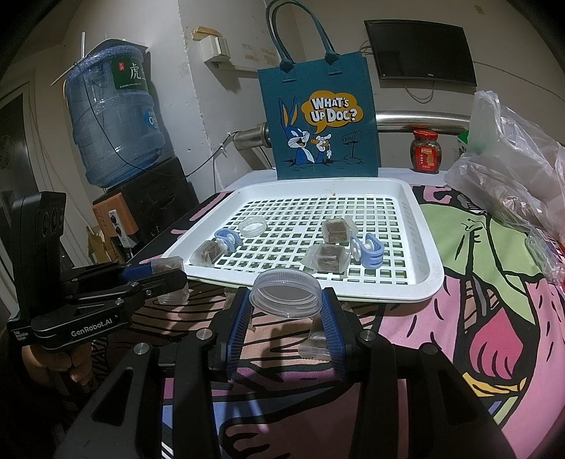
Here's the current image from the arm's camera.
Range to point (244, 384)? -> about 13.6 cm
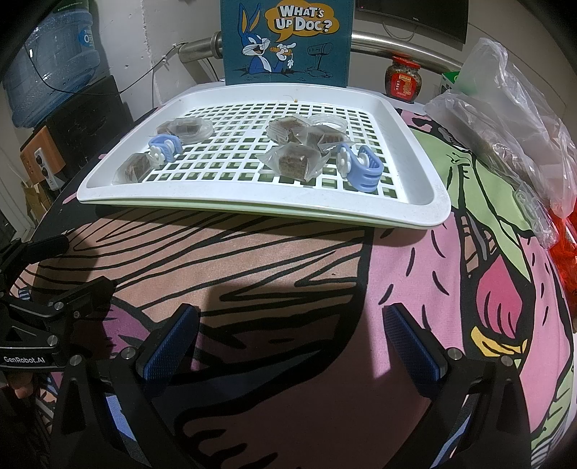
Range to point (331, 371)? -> about 9.3 cm
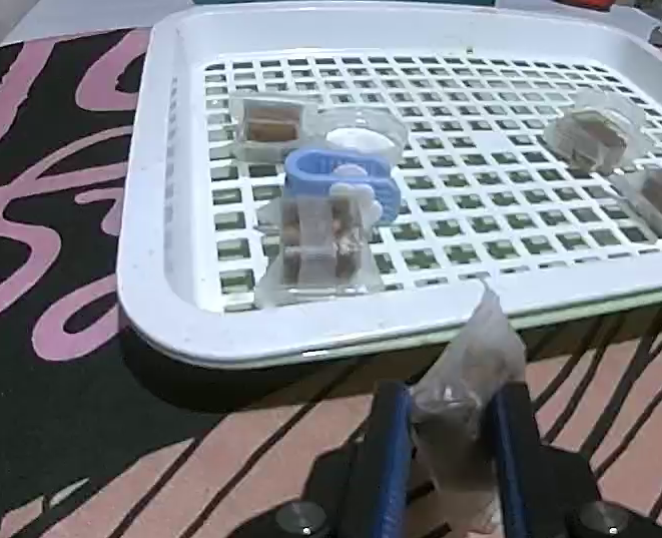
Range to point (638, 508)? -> about 15.0 cm
